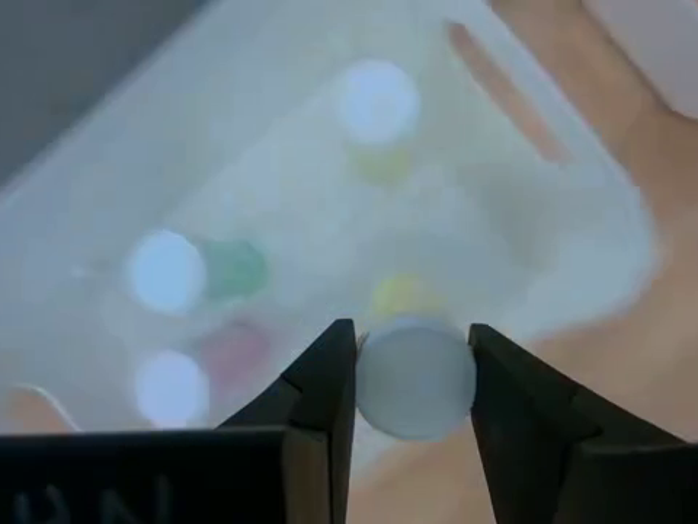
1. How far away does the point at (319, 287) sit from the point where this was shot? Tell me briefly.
8.5 inches or so.
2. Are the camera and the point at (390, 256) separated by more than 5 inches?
Yep.
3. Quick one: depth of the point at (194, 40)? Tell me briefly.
Roughly 8.7 inches from the viewpoint.
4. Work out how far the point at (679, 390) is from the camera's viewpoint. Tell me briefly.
7.8 inches.
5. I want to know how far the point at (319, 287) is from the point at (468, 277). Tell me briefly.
Looks like 2.7 inches.
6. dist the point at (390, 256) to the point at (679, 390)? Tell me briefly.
Roughly 5.6 inches.
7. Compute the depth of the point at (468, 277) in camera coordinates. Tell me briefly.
The point at (468, 277) sits about 8.2 inches away.
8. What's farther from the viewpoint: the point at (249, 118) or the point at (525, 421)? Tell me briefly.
The point at (249, 118) lies farther out.
